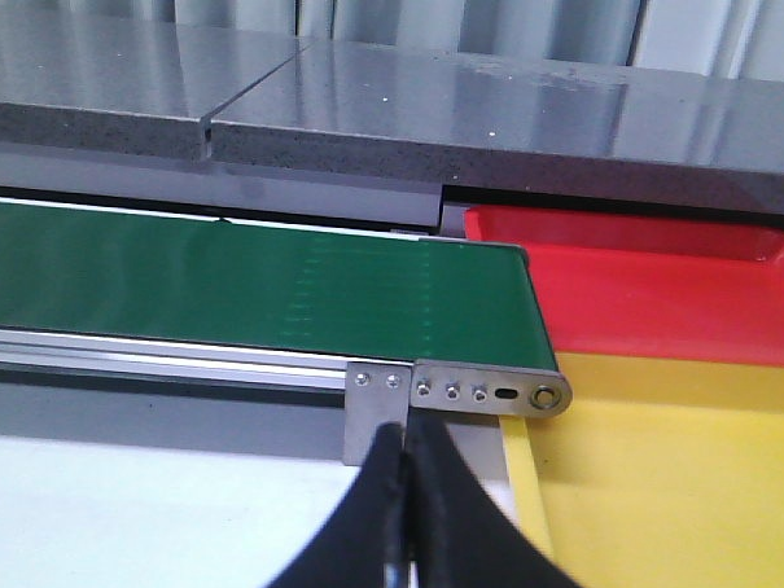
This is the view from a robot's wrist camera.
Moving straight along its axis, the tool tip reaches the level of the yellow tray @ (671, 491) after 18.7 cm.
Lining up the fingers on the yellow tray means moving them 14.3 cm to the right and 14.9 cm down.
